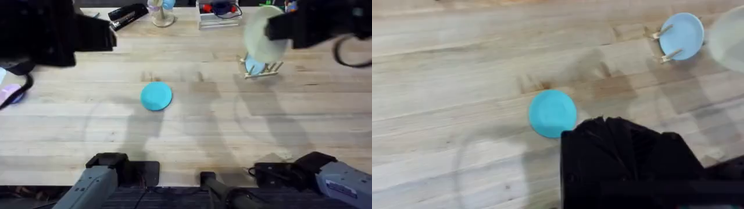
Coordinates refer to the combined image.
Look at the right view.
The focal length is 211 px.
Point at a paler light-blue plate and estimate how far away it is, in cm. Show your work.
Location: (682, 35)
Edge pixels: (670, 16), (689, 57)
Size in the image = √((689 − 670)² + (57 − 16)²) = 45 px
Real size ≈ 11.5 cm
Depth = focal length × real size / size in the image = 211 × 11.5 / 45 = 53.9 cm
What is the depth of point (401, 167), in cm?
43.6
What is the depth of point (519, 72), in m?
0.510
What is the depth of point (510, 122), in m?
0.489
